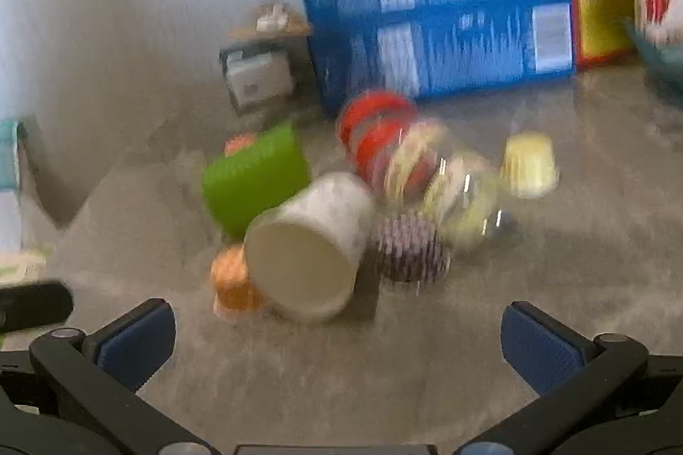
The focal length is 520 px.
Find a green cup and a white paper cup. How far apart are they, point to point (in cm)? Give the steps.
Green cup: at (259, 178), depth ≈ 37.2 cm
White paper cup: at (304, 250), depth ≈ 28.2 cm
Offset in the image plane ≈ 5.6 cm
Depth offset = 37.2 − 28.2 = 9.0 cm
Distance = √(offset in the image plane² + depth offset²) = √(5.6² + 9.0²) = 10.6 cm
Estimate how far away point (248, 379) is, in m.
0.265
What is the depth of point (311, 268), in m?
0.285
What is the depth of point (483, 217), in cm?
32.1
